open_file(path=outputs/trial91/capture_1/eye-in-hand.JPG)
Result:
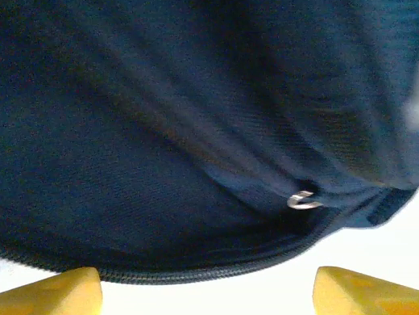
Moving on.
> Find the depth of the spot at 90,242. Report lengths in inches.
4.2 in
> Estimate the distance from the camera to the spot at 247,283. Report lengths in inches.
7.6 in
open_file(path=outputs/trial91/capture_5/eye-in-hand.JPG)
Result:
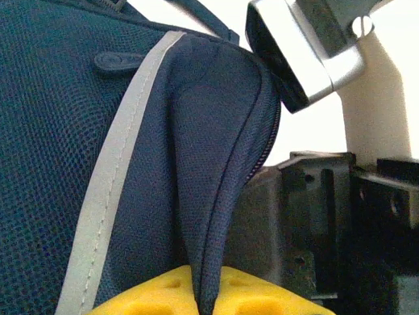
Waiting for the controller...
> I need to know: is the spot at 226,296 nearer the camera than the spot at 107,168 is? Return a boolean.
True
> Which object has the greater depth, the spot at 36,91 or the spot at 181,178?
The spot at 36,91
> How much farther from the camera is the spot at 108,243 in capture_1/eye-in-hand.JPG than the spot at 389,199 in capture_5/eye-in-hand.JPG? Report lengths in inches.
1.1 in
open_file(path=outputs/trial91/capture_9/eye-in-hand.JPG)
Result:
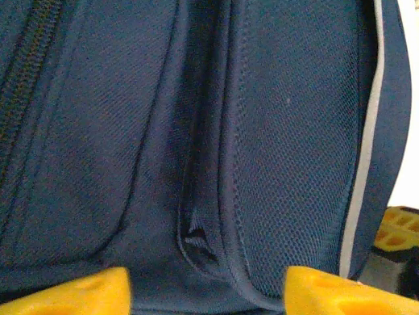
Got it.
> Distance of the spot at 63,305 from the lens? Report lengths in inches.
2.7 in
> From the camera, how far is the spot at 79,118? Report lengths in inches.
3.7 in
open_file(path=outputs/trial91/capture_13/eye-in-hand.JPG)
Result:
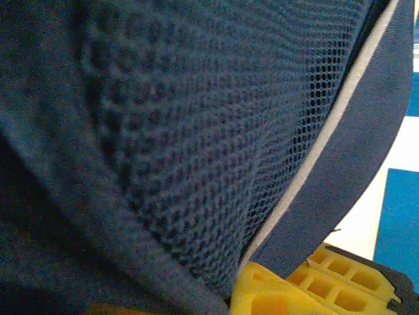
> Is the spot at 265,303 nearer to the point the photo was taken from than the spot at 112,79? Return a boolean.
False
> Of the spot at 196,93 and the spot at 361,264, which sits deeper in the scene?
The spot at 361,264
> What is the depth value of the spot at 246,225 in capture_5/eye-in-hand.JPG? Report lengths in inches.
3.7 in
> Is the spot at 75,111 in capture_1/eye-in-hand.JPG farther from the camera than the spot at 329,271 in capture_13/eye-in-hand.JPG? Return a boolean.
False
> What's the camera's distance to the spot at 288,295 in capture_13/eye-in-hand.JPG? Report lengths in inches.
2.8 in
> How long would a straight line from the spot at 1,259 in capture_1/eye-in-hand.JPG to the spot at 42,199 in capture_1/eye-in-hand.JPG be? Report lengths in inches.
0.9 in
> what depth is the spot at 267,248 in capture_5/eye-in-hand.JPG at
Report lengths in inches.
3.5 in
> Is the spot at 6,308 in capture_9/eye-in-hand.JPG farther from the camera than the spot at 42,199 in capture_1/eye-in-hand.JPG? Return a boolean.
False
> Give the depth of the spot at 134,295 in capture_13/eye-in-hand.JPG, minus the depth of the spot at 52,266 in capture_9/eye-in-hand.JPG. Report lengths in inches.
-1.0 in
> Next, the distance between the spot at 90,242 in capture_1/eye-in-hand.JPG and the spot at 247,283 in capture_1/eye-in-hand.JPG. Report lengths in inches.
4.6 in
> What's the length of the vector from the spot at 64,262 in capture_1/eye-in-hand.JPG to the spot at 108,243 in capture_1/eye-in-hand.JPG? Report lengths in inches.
0.6 in
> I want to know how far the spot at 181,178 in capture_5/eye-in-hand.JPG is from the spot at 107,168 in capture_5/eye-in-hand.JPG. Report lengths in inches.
1.1 in
